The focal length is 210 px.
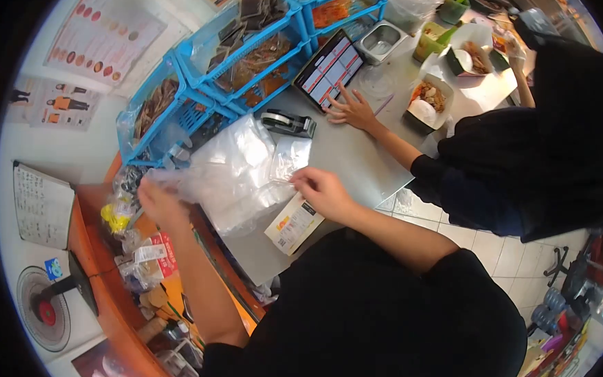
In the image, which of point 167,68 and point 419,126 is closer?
point 167,68

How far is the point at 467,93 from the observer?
547 mm

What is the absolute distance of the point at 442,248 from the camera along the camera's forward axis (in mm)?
326

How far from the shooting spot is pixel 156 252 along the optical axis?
2.303ft

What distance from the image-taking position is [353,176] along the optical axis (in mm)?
651

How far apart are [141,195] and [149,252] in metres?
0.512

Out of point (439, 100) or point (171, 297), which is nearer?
point (439, 100)

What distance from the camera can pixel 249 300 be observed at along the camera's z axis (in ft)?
2.603

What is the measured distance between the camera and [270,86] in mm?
687

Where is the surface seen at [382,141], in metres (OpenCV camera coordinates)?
(0.237, -0.141, 0.583)

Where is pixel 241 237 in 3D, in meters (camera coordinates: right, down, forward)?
(-0.219, 0.174, 0.725)

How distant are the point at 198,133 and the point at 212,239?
43.5 centimetres

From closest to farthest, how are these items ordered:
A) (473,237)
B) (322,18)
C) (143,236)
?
(322,18)
(143,236)
(473,237)

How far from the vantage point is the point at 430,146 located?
0.593 m

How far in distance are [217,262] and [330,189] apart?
2.073 ft

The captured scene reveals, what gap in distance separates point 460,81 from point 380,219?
655mm

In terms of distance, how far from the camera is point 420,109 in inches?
21.65

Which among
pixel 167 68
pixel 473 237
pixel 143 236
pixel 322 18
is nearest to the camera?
pixel 167 68

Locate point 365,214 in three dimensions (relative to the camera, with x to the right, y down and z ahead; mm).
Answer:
(120, 50, 383)

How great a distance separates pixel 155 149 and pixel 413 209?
5.248 feet

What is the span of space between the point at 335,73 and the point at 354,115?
0.507 ft

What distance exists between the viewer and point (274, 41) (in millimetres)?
516

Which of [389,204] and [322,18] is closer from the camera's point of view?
[322,18]
